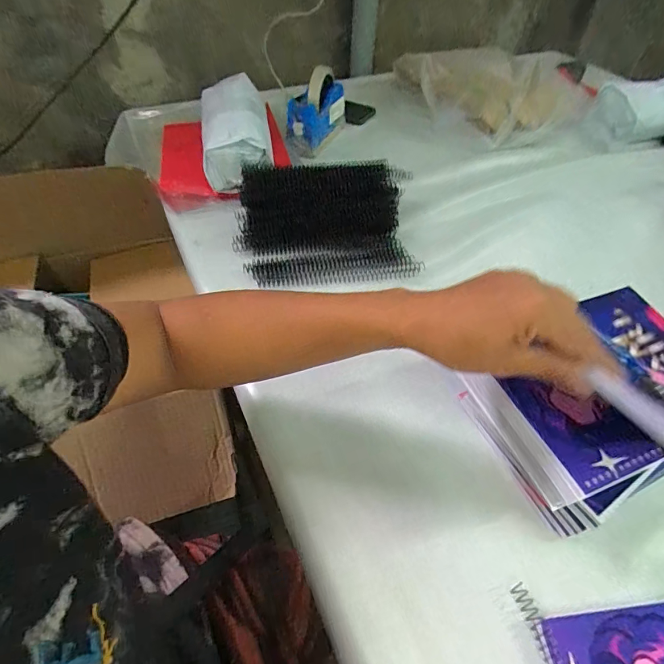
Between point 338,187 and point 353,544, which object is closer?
point 353,544

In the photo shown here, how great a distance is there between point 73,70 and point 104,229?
0.32m

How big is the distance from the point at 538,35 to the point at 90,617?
1.72 metres

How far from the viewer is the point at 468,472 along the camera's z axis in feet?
1.24

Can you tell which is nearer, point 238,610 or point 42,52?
point 238,610

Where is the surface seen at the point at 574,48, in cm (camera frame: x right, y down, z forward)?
(80.2, -93.9, 133.0)

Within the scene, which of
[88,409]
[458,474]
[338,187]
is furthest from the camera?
[338,187]

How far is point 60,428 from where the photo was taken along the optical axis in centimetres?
24.1

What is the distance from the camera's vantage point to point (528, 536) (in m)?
0.34

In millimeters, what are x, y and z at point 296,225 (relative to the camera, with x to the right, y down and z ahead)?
(-50, -151, 571)

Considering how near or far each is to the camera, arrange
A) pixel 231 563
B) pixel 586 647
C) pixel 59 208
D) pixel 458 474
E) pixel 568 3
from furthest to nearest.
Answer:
pixel 568 3, pixel 59 208, pixel 231 563, pixel 458 474, pixel 586 647

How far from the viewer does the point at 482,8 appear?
1197 millimetres

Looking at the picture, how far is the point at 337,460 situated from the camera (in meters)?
0.38

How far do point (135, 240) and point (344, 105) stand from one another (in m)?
0.49

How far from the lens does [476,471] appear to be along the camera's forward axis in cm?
37.9

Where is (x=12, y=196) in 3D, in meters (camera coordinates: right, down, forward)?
(-0.516, -0.219, 0.650)

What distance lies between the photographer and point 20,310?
0.22 metres

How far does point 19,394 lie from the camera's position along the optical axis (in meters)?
0.21

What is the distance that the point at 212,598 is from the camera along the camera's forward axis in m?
0.39

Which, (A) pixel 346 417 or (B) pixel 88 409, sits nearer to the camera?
(B) pixel 88 409

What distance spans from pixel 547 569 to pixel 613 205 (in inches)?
25.83

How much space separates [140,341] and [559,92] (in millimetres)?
888

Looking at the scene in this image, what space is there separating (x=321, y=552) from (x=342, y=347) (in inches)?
6.80
